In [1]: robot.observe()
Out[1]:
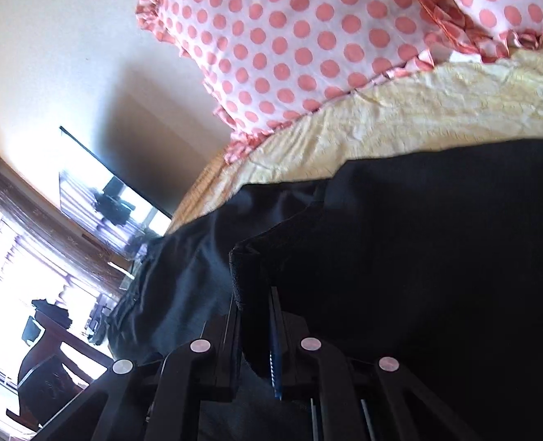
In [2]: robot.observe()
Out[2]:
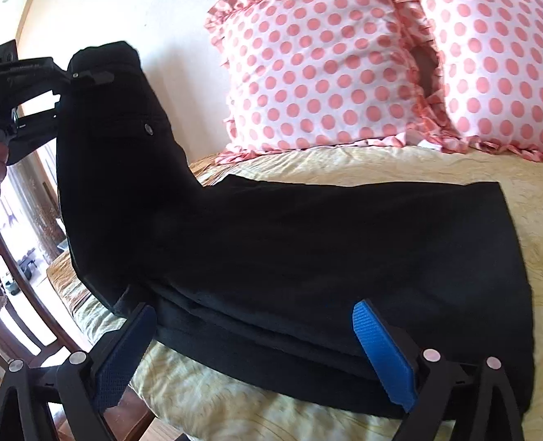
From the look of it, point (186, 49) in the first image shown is 42.2 cm from the camera.
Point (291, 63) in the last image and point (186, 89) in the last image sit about 44.9 cm from each other.
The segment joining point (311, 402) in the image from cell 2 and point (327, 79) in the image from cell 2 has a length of 49.3 cm.
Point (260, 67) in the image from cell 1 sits 35.9 cm from the camera.
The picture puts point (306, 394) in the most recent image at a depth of 10.7 cm.
